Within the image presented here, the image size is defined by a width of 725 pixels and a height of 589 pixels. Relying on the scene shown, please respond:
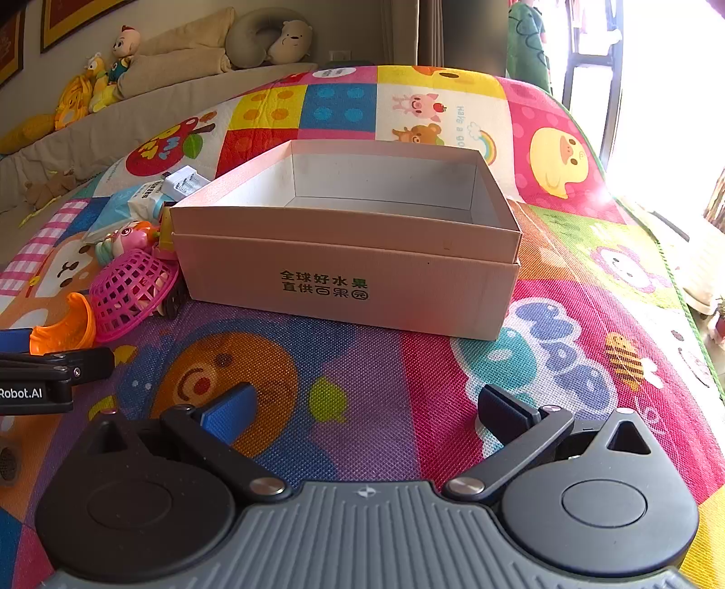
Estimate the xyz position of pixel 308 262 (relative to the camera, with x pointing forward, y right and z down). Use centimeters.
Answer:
(17.3, -3.0, -2.3)

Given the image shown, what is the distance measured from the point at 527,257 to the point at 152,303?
0.278 m

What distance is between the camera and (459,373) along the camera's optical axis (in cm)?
16.5

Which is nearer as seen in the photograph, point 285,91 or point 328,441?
point 328,441

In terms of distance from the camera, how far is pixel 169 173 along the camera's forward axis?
0.362m

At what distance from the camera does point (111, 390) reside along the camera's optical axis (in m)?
0.146

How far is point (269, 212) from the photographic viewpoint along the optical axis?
16.2 centimetres

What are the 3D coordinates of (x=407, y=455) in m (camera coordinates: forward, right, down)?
(0.130, 0.017, 0.061)

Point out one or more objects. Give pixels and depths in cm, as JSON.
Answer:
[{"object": "cardboard box", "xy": [349, 281], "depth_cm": 17.5}, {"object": "play mat", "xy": [363, 363], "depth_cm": 17.1}]

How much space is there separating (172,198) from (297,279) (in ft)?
0.710

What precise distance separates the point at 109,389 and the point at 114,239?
5.92 inches

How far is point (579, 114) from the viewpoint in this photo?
207.5 cm

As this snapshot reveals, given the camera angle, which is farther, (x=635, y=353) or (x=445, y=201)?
(x=445, y=201)

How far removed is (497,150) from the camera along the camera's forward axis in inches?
16.14

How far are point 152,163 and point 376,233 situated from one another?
1.294 feet

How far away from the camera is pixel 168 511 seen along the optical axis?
0.043 metres

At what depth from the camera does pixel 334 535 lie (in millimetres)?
45

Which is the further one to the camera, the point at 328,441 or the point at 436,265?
the point at 436,265
